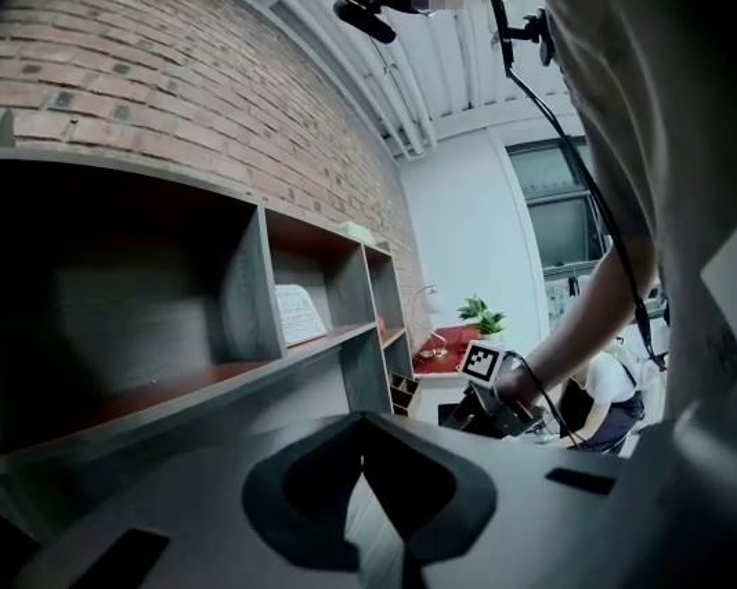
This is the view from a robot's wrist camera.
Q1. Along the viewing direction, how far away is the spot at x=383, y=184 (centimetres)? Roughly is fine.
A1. 143

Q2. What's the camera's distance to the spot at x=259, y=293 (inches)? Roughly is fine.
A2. 10

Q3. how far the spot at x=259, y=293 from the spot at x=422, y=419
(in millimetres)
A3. 608

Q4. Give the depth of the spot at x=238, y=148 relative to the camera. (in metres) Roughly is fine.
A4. 0.38

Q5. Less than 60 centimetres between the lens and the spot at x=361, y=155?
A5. No

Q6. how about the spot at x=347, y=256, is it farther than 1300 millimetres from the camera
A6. No

